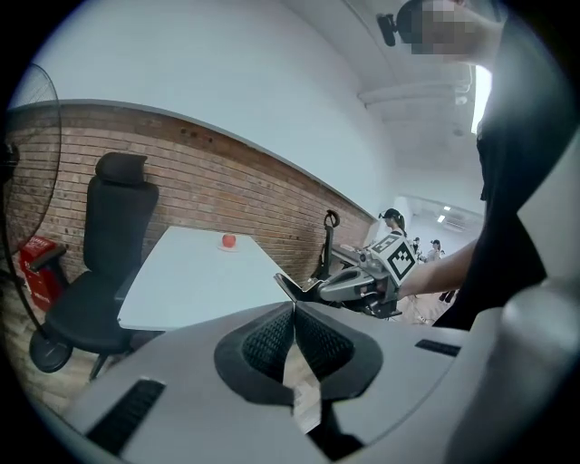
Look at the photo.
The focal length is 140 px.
| measured distance the surface at <367, 207> to the surface at <401, 145> | 1.83 meters. |
| the surface at <400, 132> z-depth | 1.84 meters. |
| real distance the surface at <353, 207> to the surface at <411, 192> | 1.42 meters. |
| the surface at <177, 243> range from camera | 0.58 meters. |
| the surface at <317, 221> camera distance | 1.64 meters. |
| viewer distance to the surface at <353, 207> | 2.06 meters. |
| dist the surface at <400, 132> to the surface at <317, 221> | 2.50 meters. |
